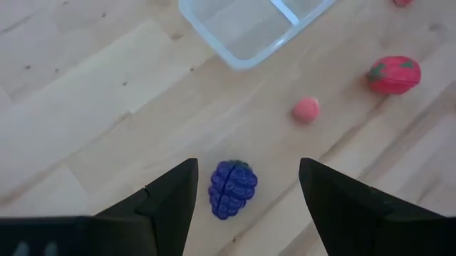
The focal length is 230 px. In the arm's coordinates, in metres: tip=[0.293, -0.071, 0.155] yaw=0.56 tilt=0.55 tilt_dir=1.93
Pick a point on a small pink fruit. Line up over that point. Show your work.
Small pink fruit: pixel (306, 110)
Spot straight below the gripper: (225, 172)
Gap right in the image: about 0.098 m
Gap up in the image: about 0.071 m
Image right, in the arm's axes = (cos(yaw), sin(yaw)) = (cos(0.56), sin(0.56)) = (0.847, 0.531)
Image up, in the arm's axes = (-sin(yaw), cos(yaw)) = (-0.531, 0.847)
Move = gap right * image right + gap up * image up = 0.098 * (0.847, 0.531) + 0.071 * (-0.531, 0.847) = (0.045, 0.112) m
Goal = tip + move = (0.293, -0.071) + (0.045, 0.112) = (0.338, 0.041) m
Distance to move = sqrt(0.045^2 + 0.112^2) = 0.121 m
Lined up before moving (within 0.02 m)? 0.121 >= 0.02, so no
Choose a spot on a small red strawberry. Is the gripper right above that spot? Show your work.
Small red strawberry: pixel (393, 75)
Spot straight below the gripper: (225, 172)
Gap right in the image: about 0.201 m
Gap up in the image: about 0.112 m
Image right, in the arm's axes = (cos(yaw), sin(yaw)) = (cos(0.56), sin(0.56)) = (0.847, 0.531)
Image up, in the arm's axes = (-sin(yaw), cos(yaw)) = (-0.531, 0.847)
Move = gap right * image right + gap up * image up = 0.201 * (0.847, 0.531) + 0.112 * (-0.531, 0.847) = (0.111, 0.202) m
Goal = tip + move = (0.293, -0.071) + (0.111, 0.202) = (0.404, 0.131) m
Distance to move = sqrt(0.111^2 + 0.202^2) = 0.230 m
Lined up (within 0.02 m)? 0.230 >= 0.02, so no
